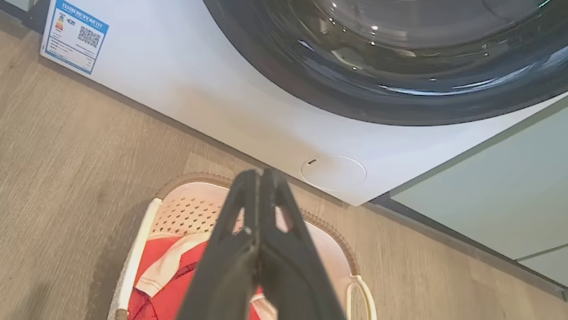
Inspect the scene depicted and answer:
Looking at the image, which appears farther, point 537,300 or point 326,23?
point 537,300

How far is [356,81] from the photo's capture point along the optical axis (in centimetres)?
46.6

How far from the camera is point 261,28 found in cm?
42.2

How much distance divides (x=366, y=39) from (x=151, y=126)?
0.37m

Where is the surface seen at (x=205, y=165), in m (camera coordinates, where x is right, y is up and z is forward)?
(-0.129, -0.009, 0.660)

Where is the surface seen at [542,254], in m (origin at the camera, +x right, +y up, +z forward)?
(0.587, -0.213, 0.934)

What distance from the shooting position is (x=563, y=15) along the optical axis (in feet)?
1.30

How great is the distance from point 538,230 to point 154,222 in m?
0.79

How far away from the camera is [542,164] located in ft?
2.14

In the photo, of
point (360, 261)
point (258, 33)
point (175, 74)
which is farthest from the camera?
point (360, 261)

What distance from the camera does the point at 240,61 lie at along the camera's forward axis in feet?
1.66

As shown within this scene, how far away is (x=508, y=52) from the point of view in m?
0.43

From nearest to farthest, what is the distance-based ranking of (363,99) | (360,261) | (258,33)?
(258,33) → (363,99) → (360,261)

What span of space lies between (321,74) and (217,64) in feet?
0.47

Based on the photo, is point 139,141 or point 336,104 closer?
point 336,104

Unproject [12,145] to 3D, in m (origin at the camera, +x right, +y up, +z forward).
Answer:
(-0.352, 0.019, 0.502)

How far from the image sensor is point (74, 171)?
0.53 m

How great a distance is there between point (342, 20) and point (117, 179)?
0.38 meters

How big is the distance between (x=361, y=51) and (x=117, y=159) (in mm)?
375

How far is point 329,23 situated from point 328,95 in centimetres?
8.9

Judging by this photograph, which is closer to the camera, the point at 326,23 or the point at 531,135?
the point at 326,23

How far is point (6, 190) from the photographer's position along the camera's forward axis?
1.565 feet

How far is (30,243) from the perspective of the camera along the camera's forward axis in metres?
0.47
